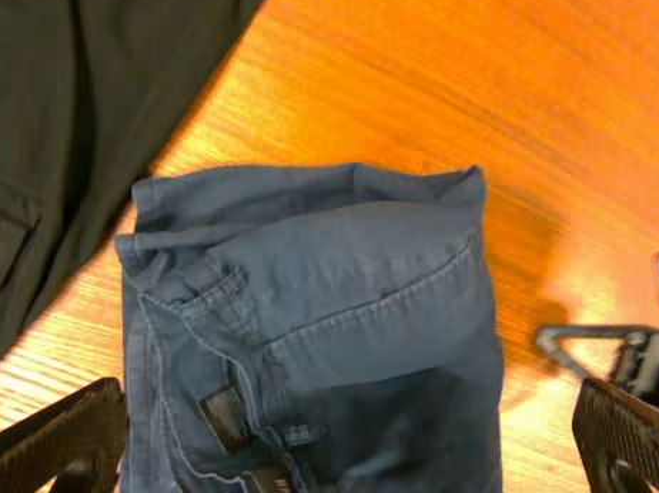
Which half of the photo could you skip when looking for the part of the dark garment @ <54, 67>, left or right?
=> right
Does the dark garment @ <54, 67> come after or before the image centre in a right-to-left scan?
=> after
